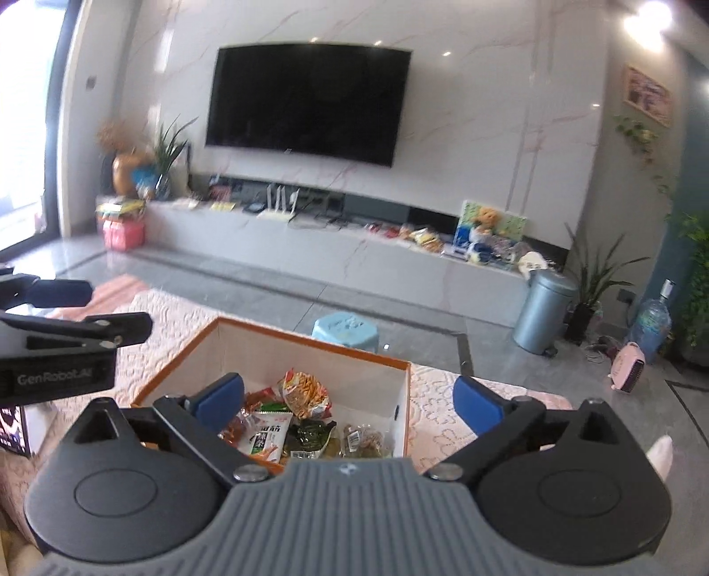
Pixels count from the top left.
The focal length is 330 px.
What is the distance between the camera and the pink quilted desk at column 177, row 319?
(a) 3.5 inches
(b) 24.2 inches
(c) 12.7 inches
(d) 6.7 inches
(b)
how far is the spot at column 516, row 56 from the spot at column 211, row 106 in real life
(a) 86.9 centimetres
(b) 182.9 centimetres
(b)
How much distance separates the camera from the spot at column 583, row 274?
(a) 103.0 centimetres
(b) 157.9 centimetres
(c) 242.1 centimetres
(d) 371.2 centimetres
(b)
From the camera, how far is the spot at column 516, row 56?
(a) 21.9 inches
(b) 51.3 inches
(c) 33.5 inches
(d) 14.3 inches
(b)
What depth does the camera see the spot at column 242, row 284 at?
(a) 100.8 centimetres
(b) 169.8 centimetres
(b)
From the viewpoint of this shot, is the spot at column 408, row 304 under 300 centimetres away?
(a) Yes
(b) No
(a)
